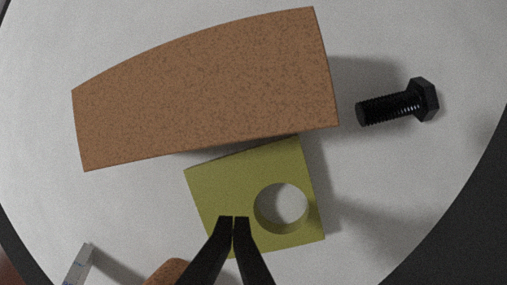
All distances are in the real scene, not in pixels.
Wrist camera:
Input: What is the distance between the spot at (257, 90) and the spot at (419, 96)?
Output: 13.1 centimeters
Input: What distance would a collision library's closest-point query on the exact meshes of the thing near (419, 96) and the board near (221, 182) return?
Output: 4.9 centimeters
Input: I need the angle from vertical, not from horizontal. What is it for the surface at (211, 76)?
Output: 90°
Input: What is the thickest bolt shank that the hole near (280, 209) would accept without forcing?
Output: 4.4 centimeters
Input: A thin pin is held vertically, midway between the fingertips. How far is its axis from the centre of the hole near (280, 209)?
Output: 2.7 centimeters
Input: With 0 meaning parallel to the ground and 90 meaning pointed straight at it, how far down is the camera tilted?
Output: 79°
